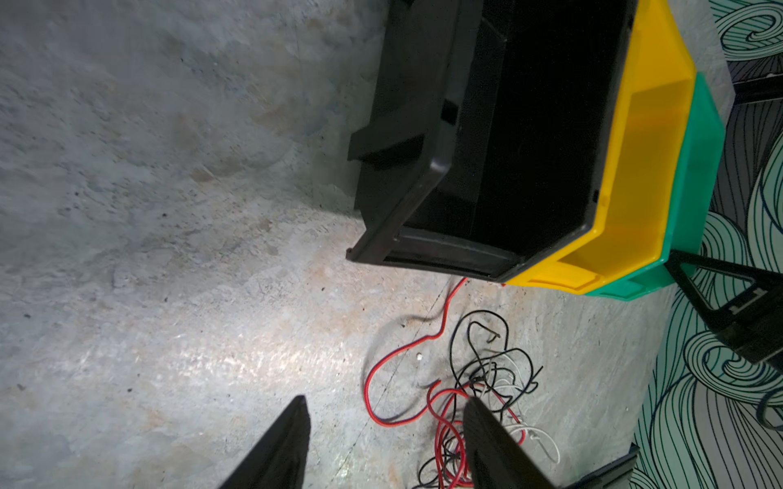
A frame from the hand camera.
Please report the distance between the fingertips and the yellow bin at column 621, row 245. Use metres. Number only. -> 0.245
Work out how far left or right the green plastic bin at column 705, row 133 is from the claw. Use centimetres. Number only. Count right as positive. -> +28.9
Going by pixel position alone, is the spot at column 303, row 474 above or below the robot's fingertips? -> below
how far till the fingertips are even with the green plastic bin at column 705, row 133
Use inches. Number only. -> 7.8
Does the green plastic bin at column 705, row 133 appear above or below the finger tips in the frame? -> above
